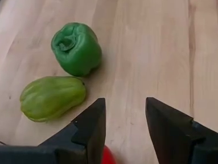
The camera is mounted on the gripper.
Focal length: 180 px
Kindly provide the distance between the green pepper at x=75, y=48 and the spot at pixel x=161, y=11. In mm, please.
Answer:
192 mm.
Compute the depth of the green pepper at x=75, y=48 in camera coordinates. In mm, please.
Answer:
268 mm.
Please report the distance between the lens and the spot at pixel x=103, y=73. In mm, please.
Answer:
327 mm.
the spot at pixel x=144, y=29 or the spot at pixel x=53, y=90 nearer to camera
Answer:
The spot at pixel x=53, y=90.
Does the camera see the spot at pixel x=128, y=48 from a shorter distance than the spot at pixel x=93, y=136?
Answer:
No.
